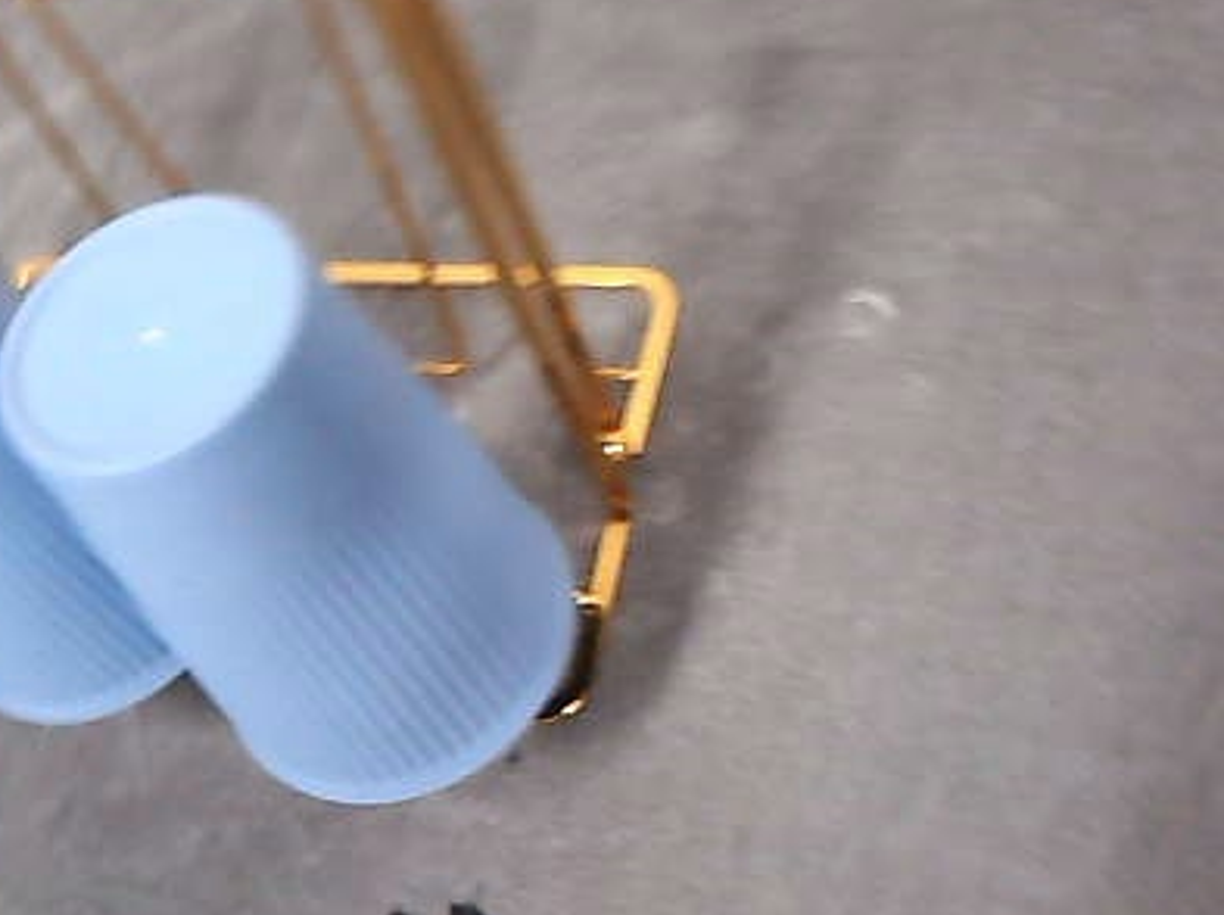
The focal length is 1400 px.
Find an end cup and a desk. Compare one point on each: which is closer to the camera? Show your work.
End cup: pixel (281, 502), depth ≈ 22.3 cm
Desk: pixel (1026, 689), depth ≈ 29.7 cm
Compare the depths: 22.3 < 29.7
Closer: end cup
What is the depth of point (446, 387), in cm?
38.6
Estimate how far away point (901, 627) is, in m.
0.312
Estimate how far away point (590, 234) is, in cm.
38.9
